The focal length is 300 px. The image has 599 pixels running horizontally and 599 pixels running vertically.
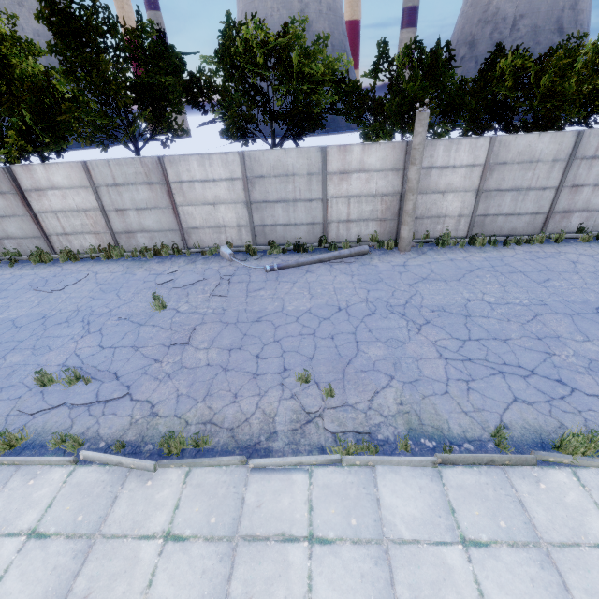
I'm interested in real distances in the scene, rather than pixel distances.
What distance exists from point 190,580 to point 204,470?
138cm

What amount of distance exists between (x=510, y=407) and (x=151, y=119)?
1950cm

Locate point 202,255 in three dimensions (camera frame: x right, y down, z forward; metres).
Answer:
(-4.02, -1.85, 12.44)

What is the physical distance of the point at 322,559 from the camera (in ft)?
12.6

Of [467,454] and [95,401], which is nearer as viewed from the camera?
[467,454]

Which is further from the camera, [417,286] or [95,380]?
[417,286]

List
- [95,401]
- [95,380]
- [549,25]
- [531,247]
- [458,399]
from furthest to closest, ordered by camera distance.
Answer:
1. [549,25]
2. [531,247]
3. [95,380]
4. [95,401]
5. [458,399]

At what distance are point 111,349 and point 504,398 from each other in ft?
29.4

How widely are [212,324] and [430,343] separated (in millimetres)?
5664

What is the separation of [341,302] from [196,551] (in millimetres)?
6427

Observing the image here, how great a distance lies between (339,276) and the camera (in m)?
10.2

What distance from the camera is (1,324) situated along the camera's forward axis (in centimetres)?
896

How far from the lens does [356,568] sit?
376cm

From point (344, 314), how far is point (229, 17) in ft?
50.9

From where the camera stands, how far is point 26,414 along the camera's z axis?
6090mm

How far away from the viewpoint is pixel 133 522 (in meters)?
4.33

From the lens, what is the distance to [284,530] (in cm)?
410

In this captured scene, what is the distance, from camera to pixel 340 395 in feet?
19.7

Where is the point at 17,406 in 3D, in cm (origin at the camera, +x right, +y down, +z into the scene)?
(-590, 224, 627)

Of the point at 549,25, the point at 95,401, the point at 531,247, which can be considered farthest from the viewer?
the point at 549,25

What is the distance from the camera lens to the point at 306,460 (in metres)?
4.81

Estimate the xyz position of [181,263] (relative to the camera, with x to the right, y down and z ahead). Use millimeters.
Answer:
(-4722, -1437, 11945)

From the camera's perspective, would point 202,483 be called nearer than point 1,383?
Yes
